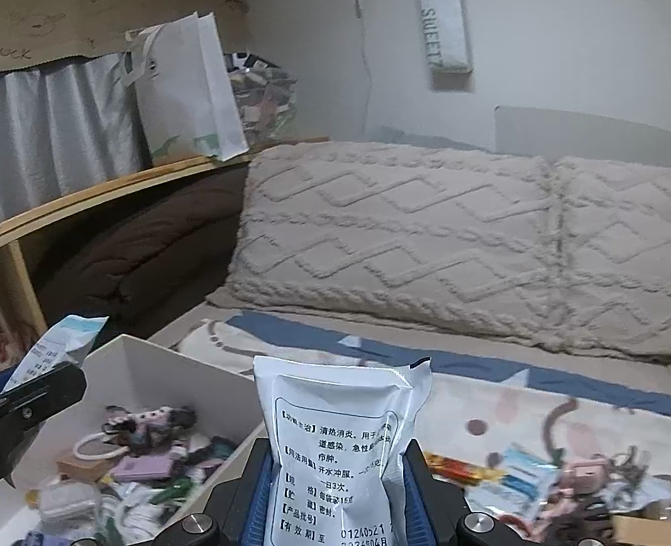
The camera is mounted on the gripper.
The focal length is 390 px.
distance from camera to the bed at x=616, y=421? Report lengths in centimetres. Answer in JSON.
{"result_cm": 32.8}
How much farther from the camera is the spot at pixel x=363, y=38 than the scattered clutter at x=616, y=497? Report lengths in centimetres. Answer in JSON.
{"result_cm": 86.7}
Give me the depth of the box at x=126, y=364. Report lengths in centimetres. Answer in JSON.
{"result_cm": 44.1}
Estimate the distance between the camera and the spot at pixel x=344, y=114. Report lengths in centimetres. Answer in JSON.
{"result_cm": 123.9}
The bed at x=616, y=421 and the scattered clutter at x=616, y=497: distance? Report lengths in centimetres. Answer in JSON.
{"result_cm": 12.0}
